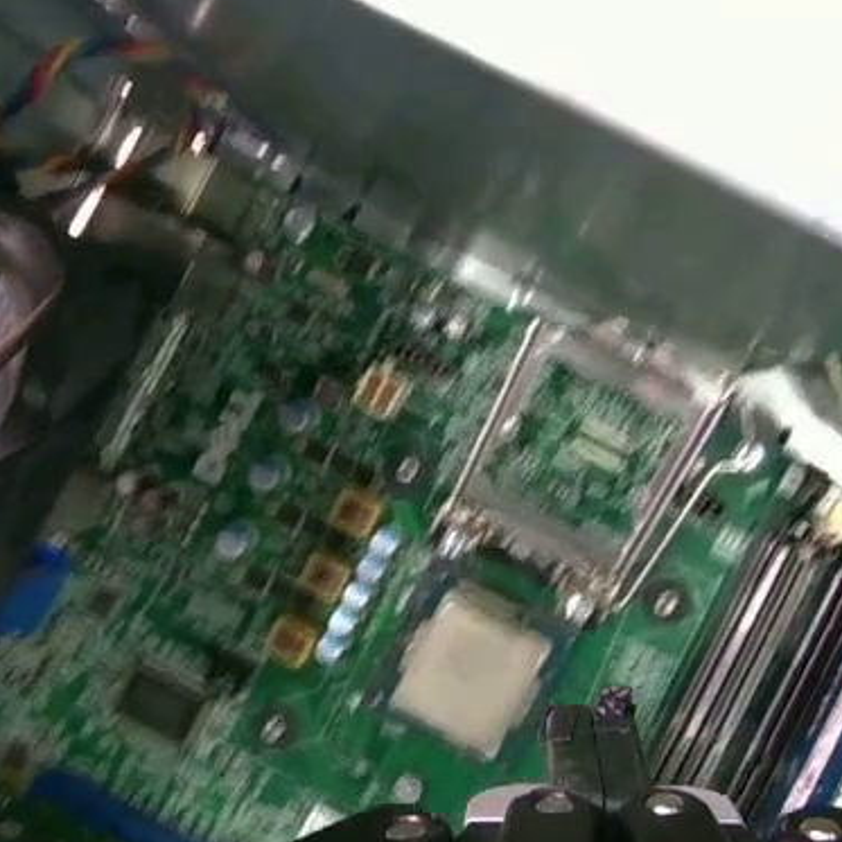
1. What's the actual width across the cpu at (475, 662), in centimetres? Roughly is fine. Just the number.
4
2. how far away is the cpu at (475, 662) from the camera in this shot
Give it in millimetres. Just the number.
226
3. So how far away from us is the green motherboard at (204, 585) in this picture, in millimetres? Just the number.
231
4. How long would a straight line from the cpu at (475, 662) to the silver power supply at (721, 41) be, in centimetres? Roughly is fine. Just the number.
17
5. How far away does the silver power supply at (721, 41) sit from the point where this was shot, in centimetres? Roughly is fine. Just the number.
9
